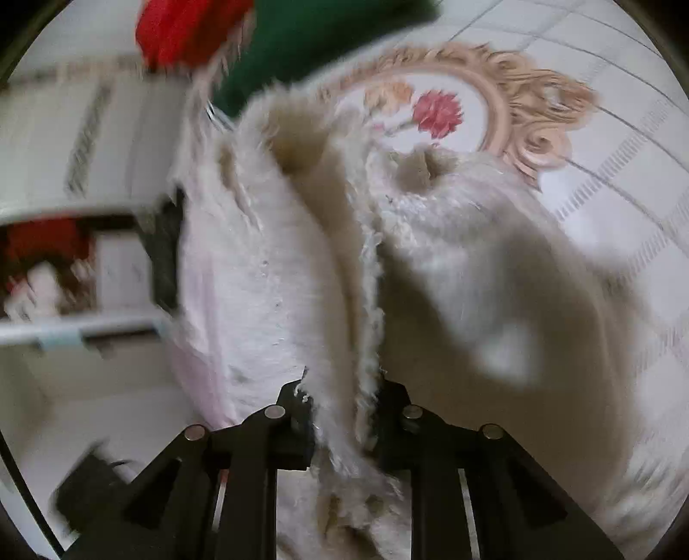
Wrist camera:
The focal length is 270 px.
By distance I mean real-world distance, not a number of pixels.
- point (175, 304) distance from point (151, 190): 973mm
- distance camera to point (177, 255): 653mm
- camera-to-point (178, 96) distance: 1191mm
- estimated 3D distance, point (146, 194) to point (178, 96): 792mm
